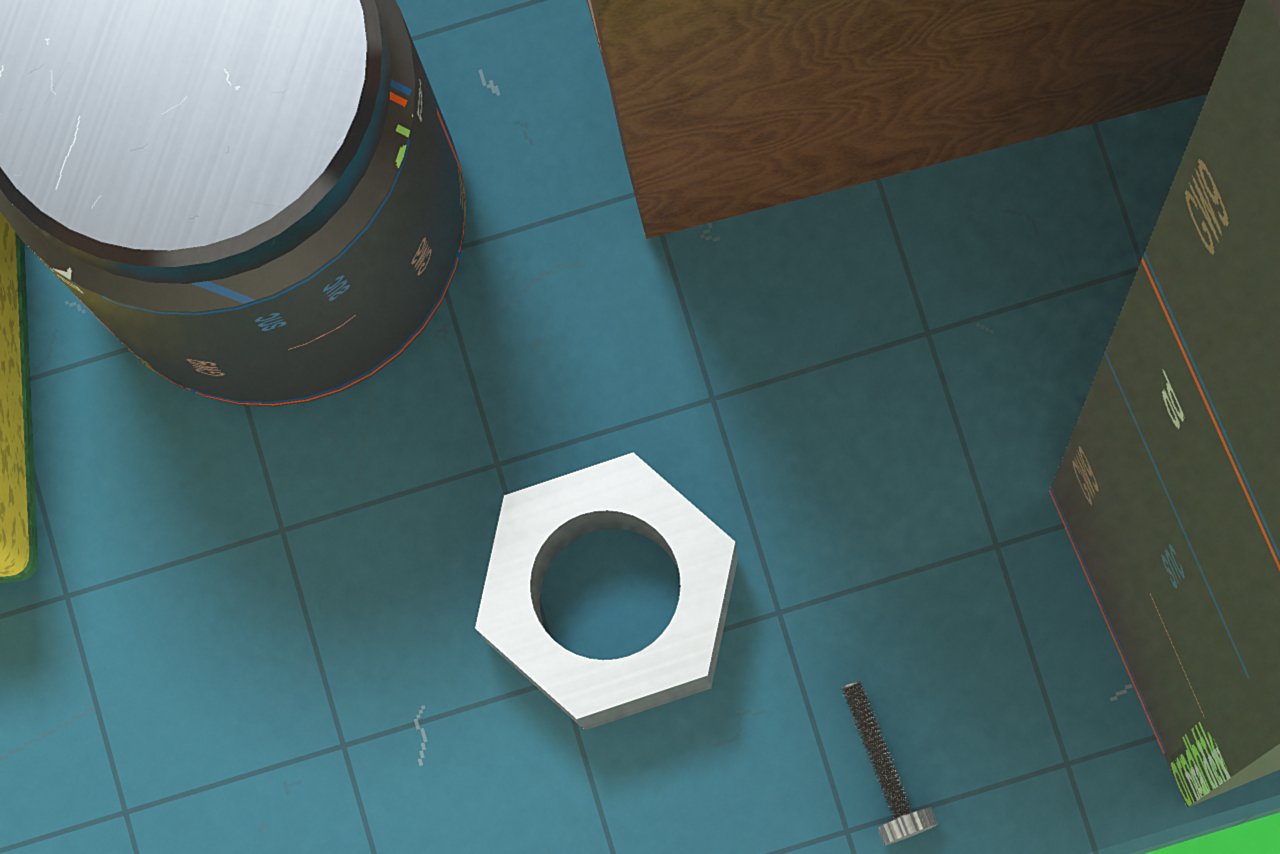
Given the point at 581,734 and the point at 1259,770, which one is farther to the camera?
the point at 581,734

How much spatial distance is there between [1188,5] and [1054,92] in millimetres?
37

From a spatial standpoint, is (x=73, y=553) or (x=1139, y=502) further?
(x=73, y=553)

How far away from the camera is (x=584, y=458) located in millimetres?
595

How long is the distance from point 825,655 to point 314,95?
0.143m

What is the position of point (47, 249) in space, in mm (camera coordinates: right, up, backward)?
(-88, 26, -520)

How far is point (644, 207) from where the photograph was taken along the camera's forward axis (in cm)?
58.0

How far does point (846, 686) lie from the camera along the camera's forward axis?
580 millimetres

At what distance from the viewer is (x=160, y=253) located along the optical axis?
1.641ft

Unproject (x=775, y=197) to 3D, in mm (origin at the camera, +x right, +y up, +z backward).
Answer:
(23, 39, -596)

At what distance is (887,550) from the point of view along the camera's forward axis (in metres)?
0.590

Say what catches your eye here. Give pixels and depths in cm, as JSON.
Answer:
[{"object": "nut", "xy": [574, 516], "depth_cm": 57.3}]

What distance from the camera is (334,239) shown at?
0.518 metres

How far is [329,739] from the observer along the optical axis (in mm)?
589

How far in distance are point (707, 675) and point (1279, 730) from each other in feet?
0.432

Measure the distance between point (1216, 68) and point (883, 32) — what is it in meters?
0.093

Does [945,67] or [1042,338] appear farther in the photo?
[1042,338]

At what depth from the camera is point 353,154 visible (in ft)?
1.649
